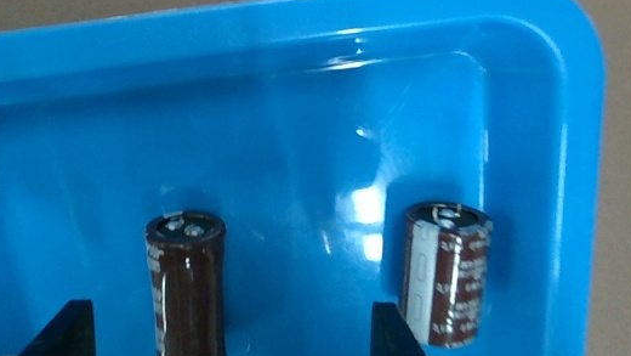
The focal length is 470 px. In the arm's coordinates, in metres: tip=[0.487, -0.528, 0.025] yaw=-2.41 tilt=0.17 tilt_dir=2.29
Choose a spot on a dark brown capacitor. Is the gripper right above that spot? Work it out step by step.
Dark brown capacitor: pixel (186, 300)
Going straight down, the gripper lands at: (237, 282)
Gap right in the image ≈ -0.016 m
Gap up in the image ≈ 0.013 m, after correcting for the viewing angle (in raw pixels, the point is below the landing spot)
Image right, in the arm's axes = (cos(yaw), sin(yaw)) = (cos(-2.41), sin(-2.41)) = (-0.744, -0.668)
Image up, in the arm's axes = (-sin(yaw), cos(yaw)) = (0.668, -0.744)
Move = gap right * image right + gap up * image up = -0.016 * (-0.744, -0.668) + 0.013 * (0.668, -0.744) = (0.021, 0.001) m
Target = tip + move = (0.487, -0.528) + (0.021, 0.001) = (0.508, -0.527) m
Distance to move = sqrt(0.021^2 + 0.001^2) = 0.021 m
Lined up (within 0.02 m)? 0.021 >= 0.02, so no
